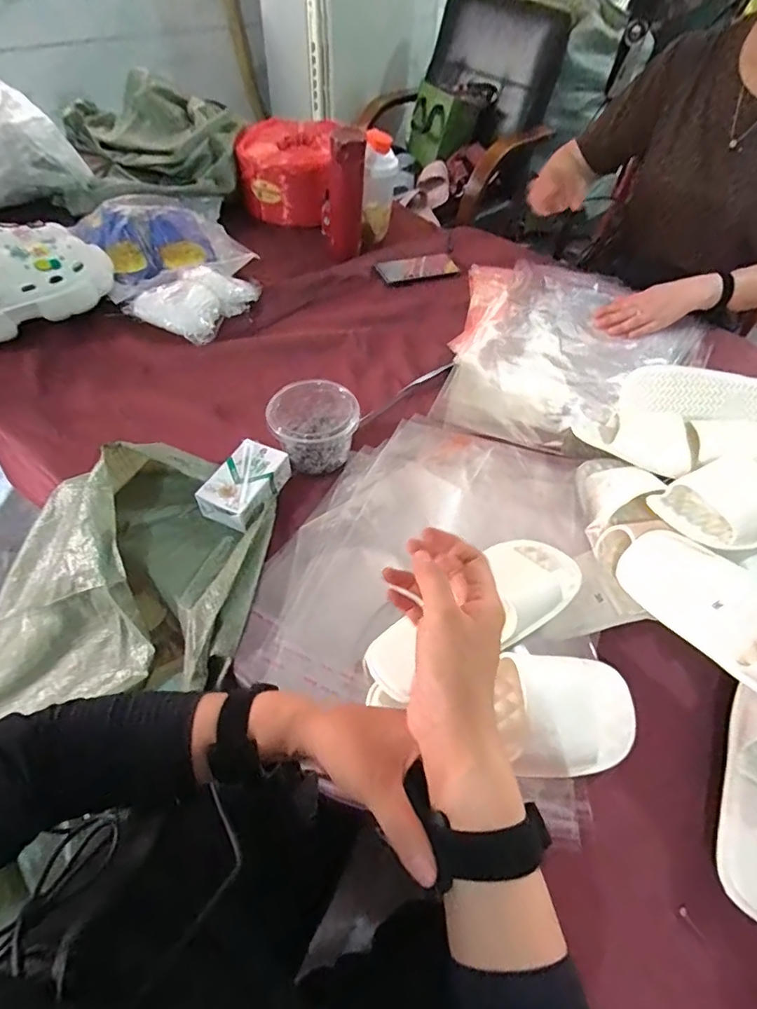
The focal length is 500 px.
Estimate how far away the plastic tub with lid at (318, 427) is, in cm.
66.1
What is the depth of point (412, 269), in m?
0.951
